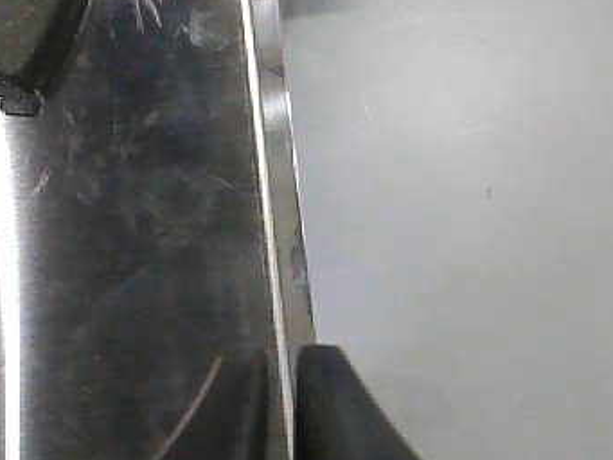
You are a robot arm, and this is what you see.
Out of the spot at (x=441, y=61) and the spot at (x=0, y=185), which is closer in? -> The spot at (x=0, y=185).
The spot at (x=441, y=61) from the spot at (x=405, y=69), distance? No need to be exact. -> 0.04 metres.
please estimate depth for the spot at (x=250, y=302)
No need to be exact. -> 0.25 metres.
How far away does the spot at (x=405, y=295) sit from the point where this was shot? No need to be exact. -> 1.00 metres.
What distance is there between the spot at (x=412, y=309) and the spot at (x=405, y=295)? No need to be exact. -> 0.02 metres.
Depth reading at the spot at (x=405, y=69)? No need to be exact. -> 1.05 metres.
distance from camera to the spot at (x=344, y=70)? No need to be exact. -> 1.05 metres.
